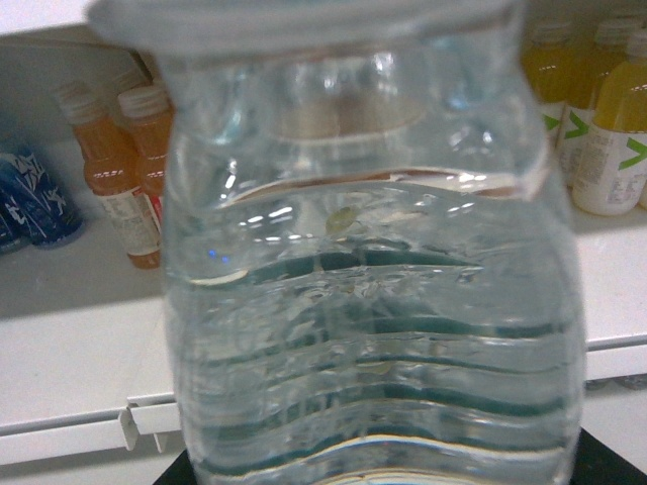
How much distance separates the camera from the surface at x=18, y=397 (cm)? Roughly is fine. 36 centimetres
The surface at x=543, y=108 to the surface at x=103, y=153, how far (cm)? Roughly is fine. 49 centimetres
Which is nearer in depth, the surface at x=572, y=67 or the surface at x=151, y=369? the surface at x=151, y=369
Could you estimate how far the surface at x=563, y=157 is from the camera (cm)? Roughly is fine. 49 centimetres
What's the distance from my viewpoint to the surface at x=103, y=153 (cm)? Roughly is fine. 41 centimetres
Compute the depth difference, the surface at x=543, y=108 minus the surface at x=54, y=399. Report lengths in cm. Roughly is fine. 12 centimetres
